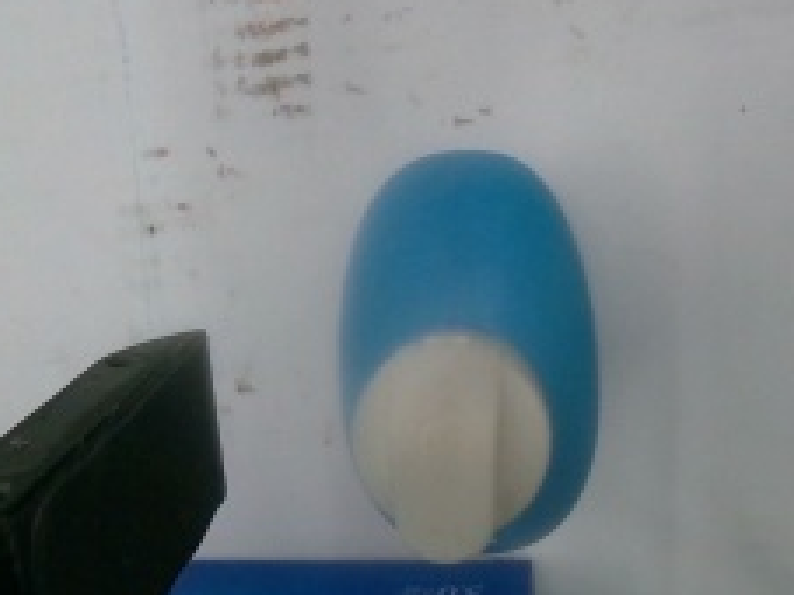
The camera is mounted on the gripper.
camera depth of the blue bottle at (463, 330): 134 millimetres
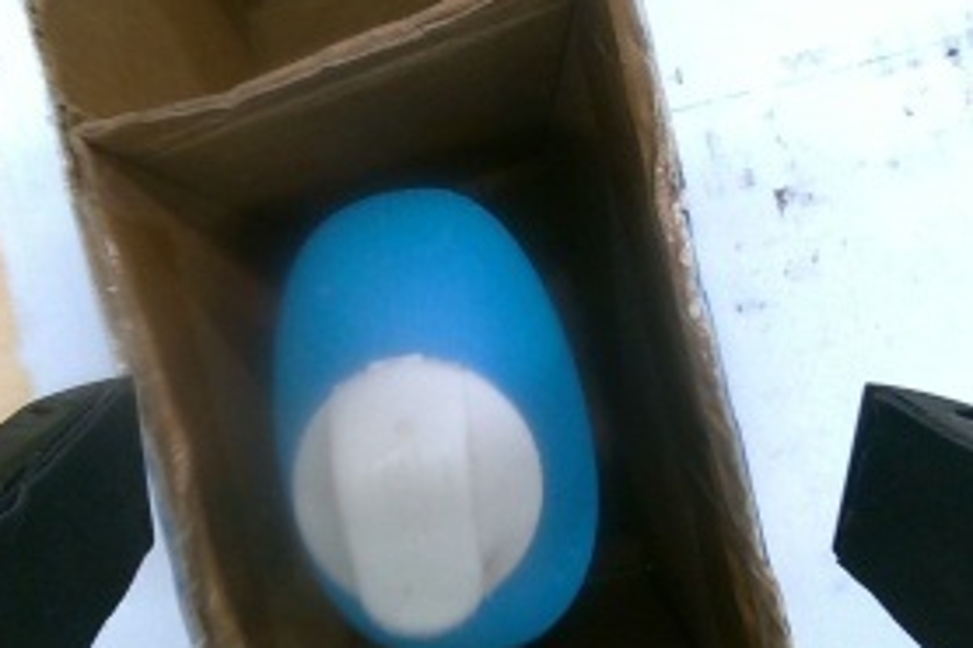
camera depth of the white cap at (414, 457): 89 millimetres
